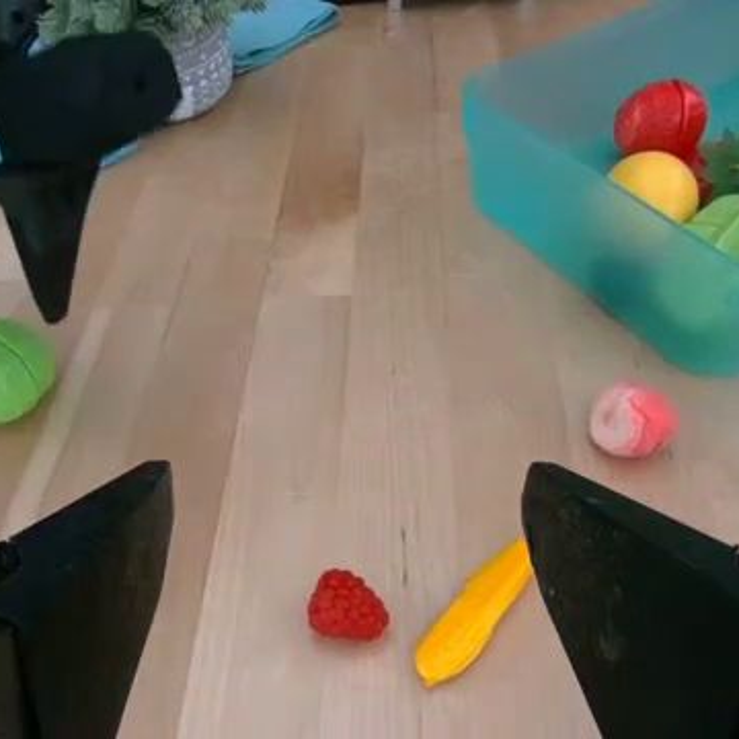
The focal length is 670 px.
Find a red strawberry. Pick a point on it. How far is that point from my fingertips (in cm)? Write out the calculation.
Where the fingertips would meet: pixel (353, 492), depth: about 11.0 cm
Red strawberry: pixel (347, 608), depth: about 22.0 cm
Ahead = object depth - fingertip depth = 22.0 - 11.0 = 11.0 cm
Right of the fingertips: about 0.9 cm
Down from the fingertips: about 5.8 cm
Total distance = sqrt(ahead^2 + right^2 + down^2) = sqrt(11.0^2 + 0.9^2 + 5.8^2) = 12.5 cm
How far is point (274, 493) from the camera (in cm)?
26.9
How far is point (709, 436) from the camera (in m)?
0.261
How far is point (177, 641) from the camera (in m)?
0.232
